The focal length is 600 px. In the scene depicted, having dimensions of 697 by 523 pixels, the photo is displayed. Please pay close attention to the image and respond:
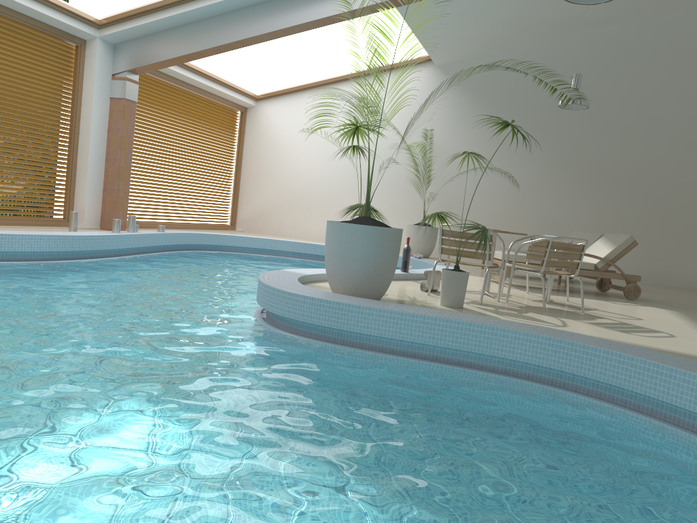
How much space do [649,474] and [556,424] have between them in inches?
23.5

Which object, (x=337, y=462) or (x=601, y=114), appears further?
(x=601, y=114)

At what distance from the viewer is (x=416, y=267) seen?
34.0 ft

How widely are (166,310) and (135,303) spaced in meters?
0.35

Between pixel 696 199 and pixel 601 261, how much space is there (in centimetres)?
507

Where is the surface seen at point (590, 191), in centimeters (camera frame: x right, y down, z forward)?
(492, -143, 1228)

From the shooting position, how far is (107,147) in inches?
396

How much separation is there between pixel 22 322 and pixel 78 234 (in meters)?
3.86

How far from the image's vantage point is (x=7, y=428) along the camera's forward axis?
2358 mm

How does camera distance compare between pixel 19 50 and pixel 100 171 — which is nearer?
pixel 19 50

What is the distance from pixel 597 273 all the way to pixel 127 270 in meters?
6.06

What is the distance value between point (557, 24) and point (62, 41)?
8.80 m

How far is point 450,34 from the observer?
11367 millimetres

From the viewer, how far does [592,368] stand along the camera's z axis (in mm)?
3745

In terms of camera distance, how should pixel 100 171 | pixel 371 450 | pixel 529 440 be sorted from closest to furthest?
pixel 371 450, pixel 529 440, pixel 100 171

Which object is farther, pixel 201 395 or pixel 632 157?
pixel 632 157

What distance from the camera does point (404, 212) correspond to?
44.4 ft

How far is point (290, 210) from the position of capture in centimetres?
1444

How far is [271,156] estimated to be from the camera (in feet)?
47.7

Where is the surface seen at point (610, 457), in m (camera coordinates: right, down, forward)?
(1.21, 0.90, 2.78)

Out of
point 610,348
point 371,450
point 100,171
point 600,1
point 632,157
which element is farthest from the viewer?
point 632,157

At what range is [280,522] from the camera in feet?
6.18

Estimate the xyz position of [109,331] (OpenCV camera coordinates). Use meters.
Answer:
(-1.64, 0.48, 4.14)
